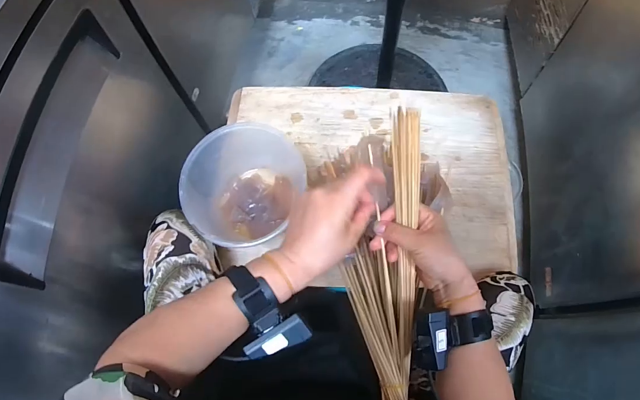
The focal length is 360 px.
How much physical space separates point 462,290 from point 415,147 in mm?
172

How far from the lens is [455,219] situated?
539 millimetres

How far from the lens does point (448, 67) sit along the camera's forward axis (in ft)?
3.52

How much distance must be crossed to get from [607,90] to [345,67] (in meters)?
0.74

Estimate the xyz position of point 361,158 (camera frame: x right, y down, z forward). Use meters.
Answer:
(0.048, -0.048, 0.417)

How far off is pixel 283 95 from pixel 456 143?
31.5cm

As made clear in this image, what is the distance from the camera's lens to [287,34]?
44.10 inches

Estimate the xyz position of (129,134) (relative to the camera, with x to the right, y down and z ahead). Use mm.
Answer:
(-289, -90, 481)

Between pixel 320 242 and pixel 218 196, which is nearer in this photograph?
pixel 320 242

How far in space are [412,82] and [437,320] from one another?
0.81m

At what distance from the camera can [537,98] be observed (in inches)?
30.18

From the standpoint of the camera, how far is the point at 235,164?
1.794 ft

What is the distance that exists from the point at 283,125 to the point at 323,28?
0.68m

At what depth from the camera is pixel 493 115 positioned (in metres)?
0.59

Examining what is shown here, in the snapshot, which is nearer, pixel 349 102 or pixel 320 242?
pixel 320 242

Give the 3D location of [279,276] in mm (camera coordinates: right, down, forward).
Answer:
(-39, 73, 336)

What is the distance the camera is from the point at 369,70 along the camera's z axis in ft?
3.31

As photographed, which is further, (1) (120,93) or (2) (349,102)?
(2) (349,102)

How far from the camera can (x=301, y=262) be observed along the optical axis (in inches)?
13.54

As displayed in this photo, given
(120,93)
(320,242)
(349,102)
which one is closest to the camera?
(320,242)

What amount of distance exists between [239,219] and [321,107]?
238 mm

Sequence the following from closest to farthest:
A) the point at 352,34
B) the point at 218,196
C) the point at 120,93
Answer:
the point at 120,93 < the point at 218,196 < the point at 352,34

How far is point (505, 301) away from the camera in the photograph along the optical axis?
15.29 inches
